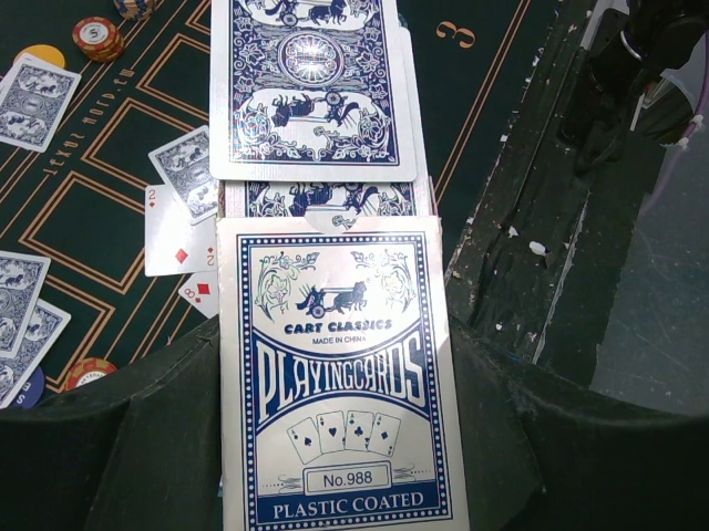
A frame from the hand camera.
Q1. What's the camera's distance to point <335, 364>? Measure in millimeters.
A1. about 116mm

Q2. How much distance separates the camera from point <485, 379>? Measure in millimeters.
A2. about 97mm

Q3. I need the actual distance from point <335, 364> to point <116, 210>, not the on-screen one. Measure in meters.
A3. about 0.354m

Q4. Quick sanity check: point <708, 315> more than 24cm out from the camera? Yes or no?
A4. yes

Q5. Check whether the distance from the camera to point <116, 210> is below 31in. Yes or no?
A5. yes

